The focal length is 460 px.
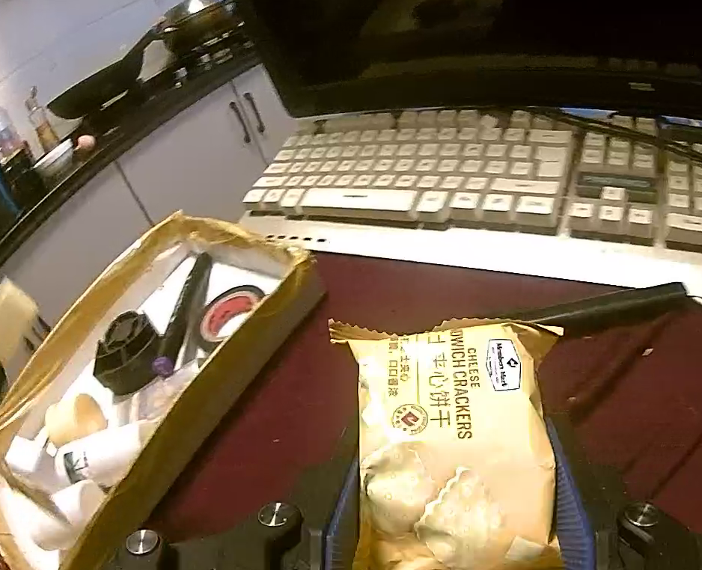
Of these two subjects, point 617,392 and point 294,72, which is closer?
point 617,392

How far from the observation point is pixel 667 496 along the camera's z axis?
5.33 inches

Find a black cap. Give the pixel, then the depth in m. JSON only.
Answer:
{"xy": [126, 348], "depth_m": 0.293}

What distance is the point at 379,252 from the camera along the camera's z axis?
12.21 inches

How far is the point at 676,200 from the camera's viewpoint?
0.220 metres

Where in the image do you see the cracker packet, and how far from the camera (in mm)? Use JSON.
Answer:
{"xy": [454, 457], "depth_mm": 96}

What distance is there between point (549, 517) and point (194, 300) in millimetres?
293

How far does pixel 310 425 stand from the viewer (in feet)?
0.751

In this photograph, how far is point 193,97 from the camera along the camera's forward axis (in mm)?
997

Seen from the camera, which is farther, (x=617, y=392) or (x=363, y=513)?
(x=617, y=392)

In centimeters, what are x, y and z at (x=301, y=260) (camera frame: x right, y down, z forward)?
(-3.0, -1.5, 28.0)

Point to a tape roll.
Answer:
(233, 309)

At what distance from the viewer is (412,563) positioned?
87mm

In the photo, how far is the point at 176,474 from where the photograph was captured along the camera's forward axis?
0.227m

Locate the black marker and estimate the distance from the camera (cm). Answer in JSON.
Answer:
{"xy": [600, 305], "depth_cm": 20.7}

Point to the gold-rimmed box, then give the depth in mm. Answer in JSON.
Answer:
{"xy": [211, 405], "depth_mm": 241}

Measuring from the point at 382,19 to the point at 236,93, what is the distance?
866 millimetres

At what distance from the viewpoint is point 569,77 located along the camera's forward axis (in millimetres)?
287

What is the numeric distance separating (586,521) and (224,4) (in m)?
1.455

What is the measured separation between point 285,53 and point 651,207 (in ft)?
1.126

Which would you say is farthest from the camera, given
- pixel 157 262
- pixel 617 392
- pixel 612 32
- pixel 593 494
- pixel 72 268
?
pixel 72 268

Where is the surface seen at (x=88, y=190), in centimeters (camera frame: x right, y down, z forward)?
(-56.5, -20.0, 84.7)
